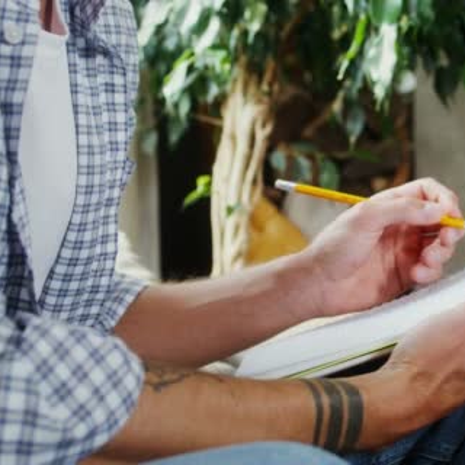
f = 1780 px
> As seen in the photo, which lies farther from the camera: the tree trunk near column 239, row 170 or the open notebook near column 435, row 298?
The tree trunk.
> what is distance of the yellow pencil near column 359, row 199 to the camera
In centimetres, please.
150.2cm.
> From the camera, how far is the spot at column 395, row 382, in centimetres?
127.0cm.
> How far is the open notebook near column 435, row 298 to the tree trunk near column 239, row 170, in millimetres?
1089mm.
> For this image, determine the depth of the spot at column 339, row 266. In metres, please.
1.525m.
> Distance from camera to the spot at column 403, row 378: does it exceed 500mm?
Yes.
